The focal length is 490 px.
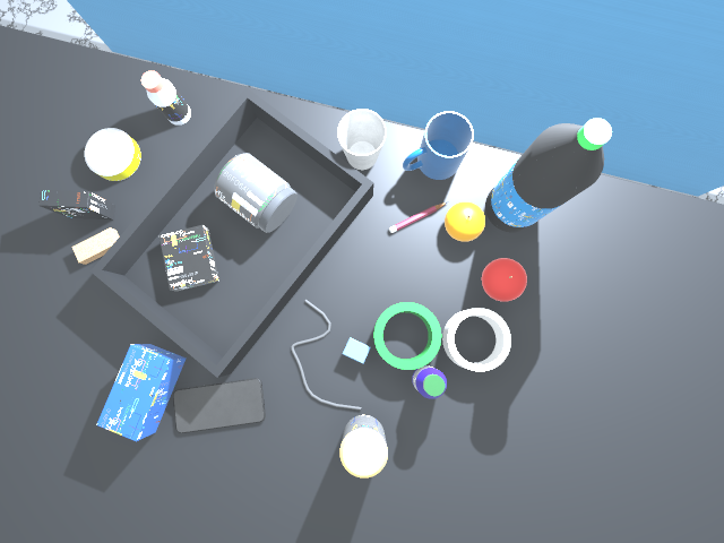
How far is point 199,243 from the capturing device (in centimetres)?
79.7

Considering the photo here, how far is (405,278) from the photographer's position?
32.41 inches

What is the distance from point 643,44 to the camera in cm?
91.0

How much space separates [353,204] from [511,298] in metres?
0.29

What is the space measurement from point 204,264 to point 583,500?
0.70 metres

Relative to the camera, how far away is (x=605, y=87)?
1.06 metres

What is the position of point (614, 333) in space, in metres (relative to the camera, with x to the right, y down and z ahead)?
(0.409, 0.100, 0.810)

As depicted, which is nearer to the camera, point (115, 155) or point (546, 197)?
point (546, 197)

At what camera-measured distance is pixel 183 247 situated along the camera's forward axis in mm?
797

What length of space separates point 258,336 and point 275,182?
248 millimetres

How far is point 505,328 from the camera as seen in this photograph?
2.508 ft

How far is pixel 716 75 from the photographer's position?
0.94 meters

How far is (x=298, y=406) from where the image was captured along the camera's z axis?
0.80 meters

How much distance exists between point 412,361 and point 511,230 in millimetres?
273

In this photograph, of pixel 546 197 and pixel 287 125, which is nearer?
pixel 546 197

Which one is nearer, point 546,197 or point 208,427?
point 546,197

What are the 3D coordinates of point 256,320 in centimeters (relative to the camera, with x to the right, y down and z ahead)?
(-16.0, 7.4, 74.1)

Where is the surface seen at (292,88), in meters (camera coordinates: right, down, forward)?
(-0.207, -0.540, 1.451)

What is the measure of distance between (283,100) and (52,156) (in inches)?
16.48

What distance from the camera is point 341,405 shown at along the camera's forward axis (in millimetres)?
793

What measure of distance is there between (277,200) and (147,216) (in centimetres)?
20.9
